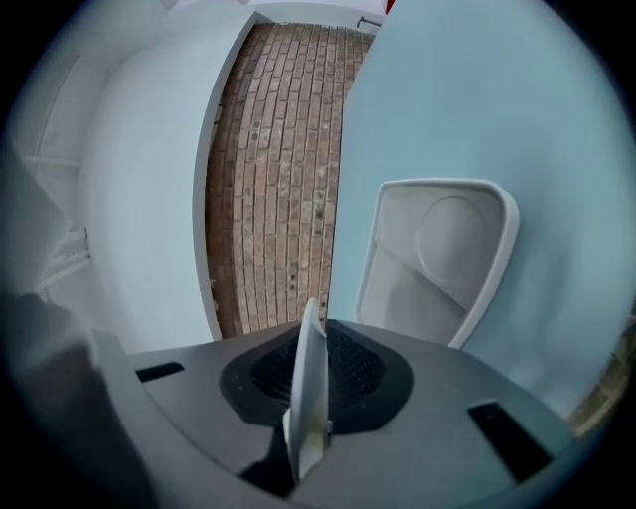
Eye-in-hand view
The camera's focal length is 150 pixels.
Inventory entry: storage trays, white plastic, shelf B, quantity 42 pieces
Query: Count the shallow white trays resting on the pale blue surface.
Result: One
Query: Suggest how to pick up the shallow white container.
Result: Grip it by its raised rim
Query: Can you tell how far the tray at <446, 257> is from the camera? No need to be exact. Answer in a sentence.
Result: The depth is 14 centimeters.
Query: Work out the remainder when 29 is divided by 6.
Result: The remainder is 5.
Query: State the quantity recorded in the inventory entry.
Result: The recorded quantity is 42 pieces.
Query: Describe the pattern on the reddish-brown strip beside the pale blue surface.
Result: Rows of bricks
